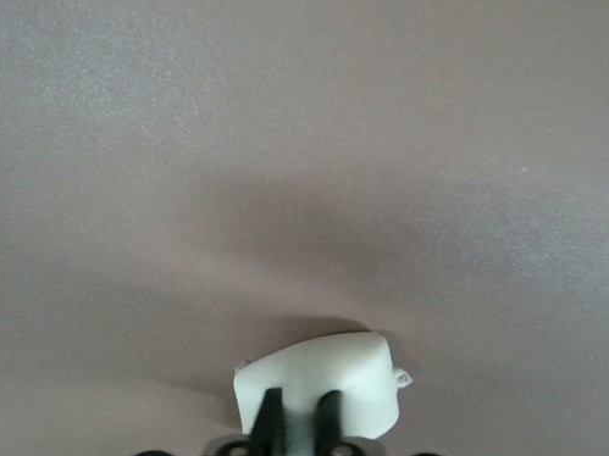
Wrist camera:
Q: Along the viewing direction, how far away is the bun at (325, 387) in metres? A rough figure will do.
A: 0.16
Q: Q: distance between the bun at (325, 387) and the point at (111, 405) in metres? A rough figure will do.
A: 0.08
Q: Looking at this photo, what's the depth of the point at (111, 405) in metres? A rough figure will do.
A: 0.18
Q: I need to know if the point at (184, 238) is closer than 0.09 meters to the camera. Answer yes or no.
A: No.
Q: How far away does the point at (575, 350) sit from the point where this was shot in metres? A rough figure will do.
A: 0.18
Q: Less than 0.1 meters from the camera: is that where the point at (93, 96) is? Answer yes or no.
A: No.
Q: Tell me the distance between the point at (300, 323) and the point at (575, 350). Measure in metres. A rough figure will do.
A: 0.11
